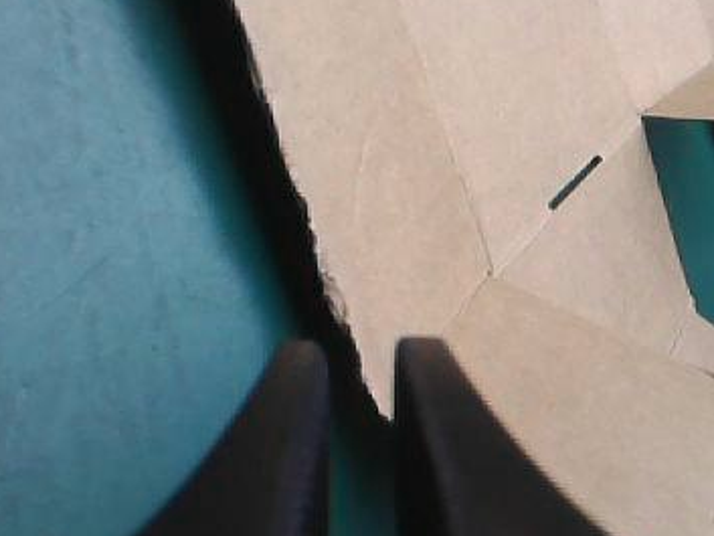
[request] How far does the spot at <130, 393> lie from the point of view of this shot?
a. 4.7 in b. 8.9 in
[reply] b. 8.9 in
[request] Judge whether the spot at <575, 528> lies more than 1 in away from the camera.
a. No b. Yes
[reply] b. Yes
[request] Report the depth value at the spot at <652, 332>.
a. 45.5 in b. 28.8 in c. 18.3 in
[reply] c. 18.3 in
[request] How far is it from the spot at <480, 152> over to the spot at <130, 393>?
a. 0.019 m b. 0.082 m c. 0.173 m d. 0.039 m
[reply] c. 0.173 m
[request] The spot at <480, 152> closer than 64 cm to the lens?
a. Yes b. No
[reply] a. Yes
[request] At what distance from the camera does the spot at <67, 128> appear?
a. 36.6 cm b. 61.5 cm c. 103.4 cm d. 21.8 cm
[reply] d. 21.8 cm
